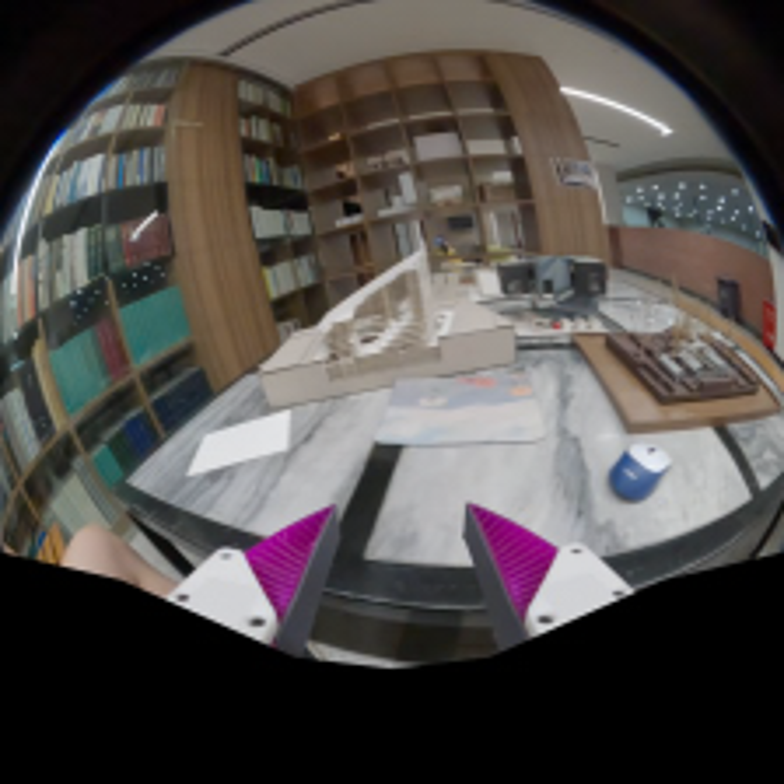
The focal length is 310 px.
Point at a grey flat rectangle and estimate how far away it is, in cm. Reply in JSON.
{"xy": [456, 421], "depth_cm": 47.2}
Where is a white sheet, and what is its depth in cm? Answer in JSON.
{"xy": [257, 442], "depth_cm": 51.5}
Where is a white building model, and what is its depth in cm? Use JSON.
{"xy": [393, 334], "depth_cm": 61.0}
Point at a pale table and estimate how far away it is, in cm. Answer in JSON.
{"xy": [404, 491], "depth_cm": 35.9}
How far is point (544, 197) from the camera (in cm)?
208.1
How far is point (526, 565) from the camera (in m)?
0.092
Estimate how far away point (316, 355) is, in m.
0.626
